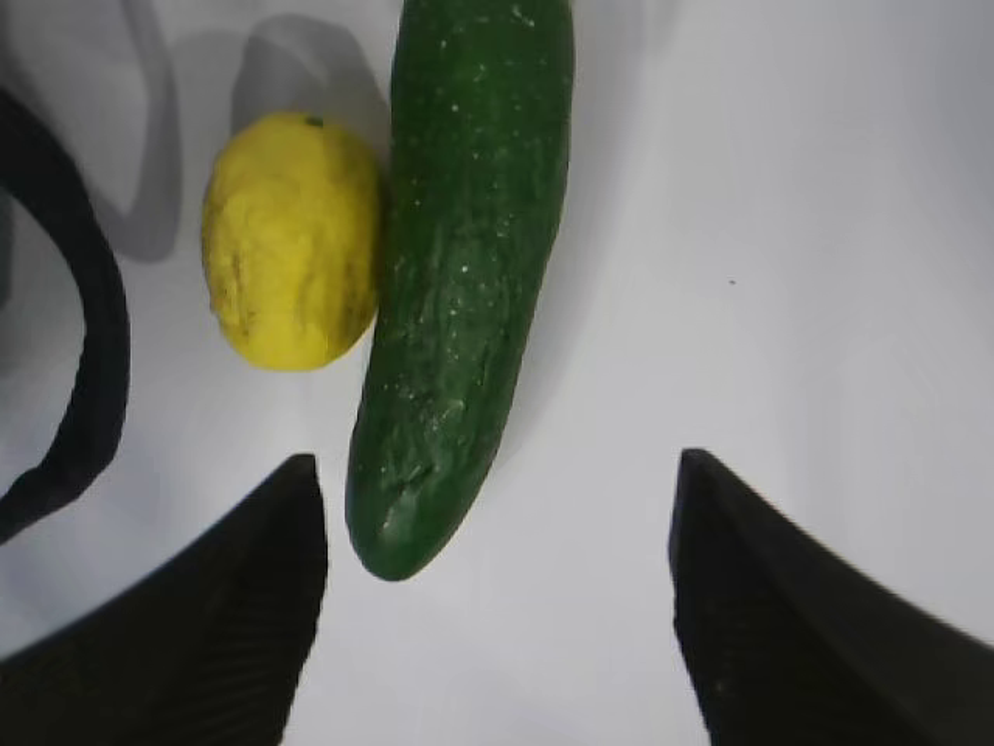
* **the lemon left-right relation to gripper:** left
* **the cucumber at [482, 84] along-axis offset from the fingertips:** 2.8 inches
* **Cam view up-or-down from the gripper's centerline for the lemon:** up
* **required vertical gripper shift to the cucumber at [482, 84], wrist frame:** up by 2.2 inches
* **measured depth of the lemon:** 7.2 inches
